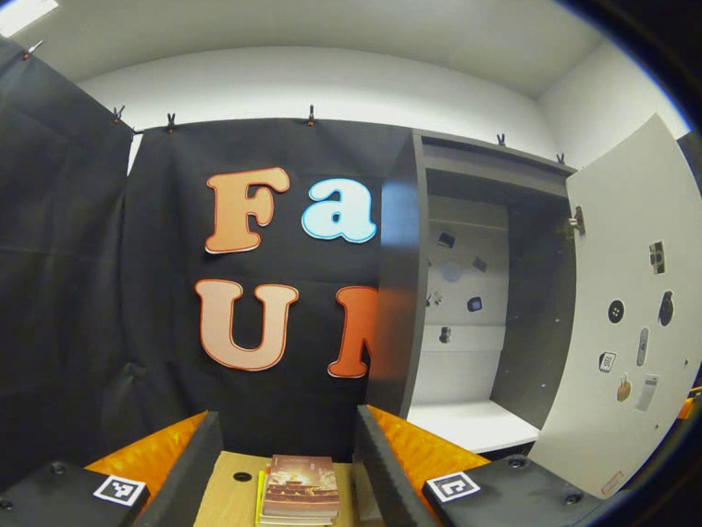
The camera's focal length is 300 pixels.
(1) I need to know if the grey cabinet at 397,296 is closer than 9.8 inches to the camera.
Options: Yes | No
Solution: No
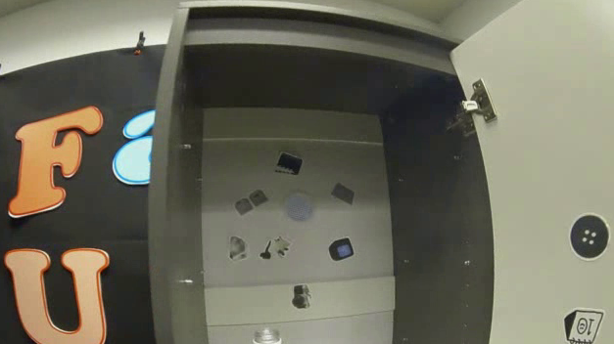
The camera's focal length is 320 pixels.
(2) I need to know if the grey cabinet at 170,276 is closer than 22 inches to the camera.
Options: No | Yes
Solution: Yes
